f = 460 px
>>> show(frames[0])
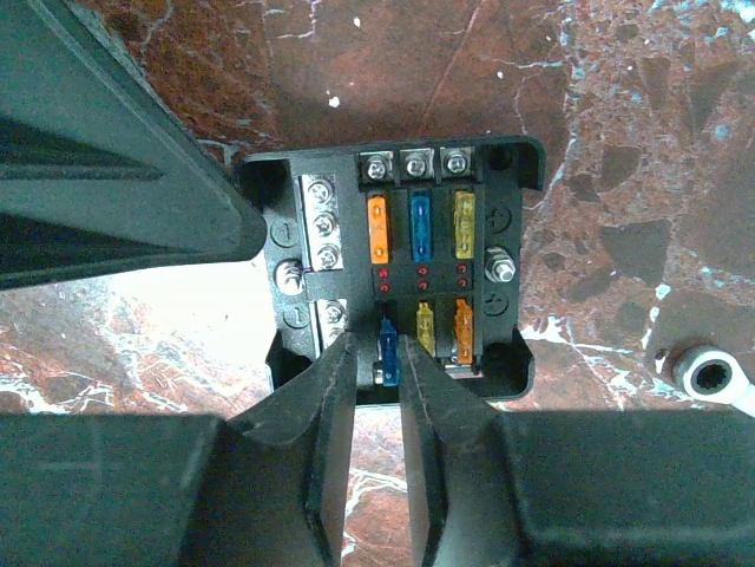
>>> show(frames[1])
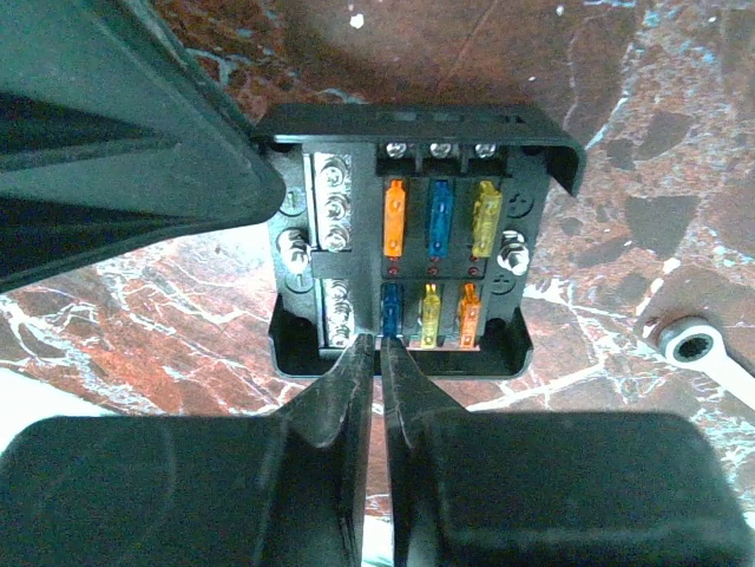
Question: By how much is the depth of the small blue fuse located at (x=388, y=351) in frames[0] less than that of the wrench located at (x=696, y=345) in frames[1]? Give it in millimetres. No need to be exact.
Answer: 42 mm

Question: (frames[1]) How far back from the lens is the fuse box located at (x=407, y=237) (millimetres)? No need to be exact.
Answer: 135 mm

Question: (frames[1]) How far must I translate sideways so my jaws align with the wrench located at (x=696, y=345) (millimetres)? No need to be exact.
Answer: Right: 136 mm

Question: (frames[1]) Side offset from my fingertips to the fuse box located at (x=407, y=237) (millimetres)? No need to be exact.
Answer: Right: 13 mm

